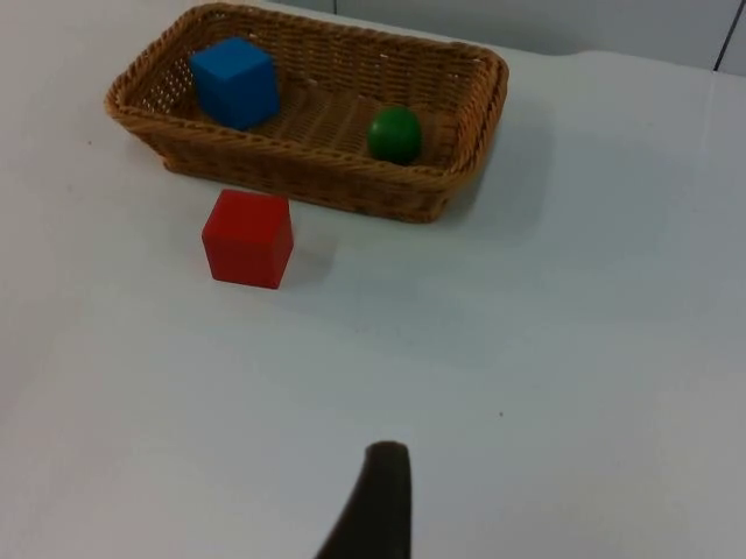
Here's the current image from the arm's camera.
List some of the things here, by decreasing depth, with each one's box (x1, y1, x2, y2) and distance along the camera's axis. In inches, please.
1. brown wicker basket: [105, 3, 508, 222]; 25.7 in
2. blue cube: [189, 37, 280, 130]; 22.6 in
3. green ball: [367, 107, 422, 165]; 21.8 in
4. red cube: [202, 190, 293, 289]; 18.9 in

